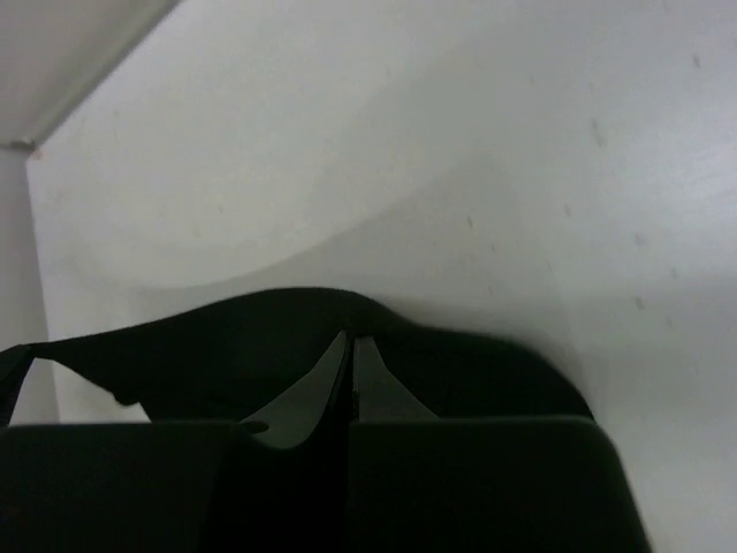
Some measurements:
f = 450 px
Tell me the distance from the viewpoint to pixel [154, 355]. 371 millimetres.
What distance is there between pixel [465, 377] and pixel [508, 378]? 24 millimetres.
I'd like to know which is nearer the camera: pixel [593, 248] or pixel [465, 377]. Pixel [593, 248].
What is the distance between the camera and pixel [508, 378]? 245 millimetres.
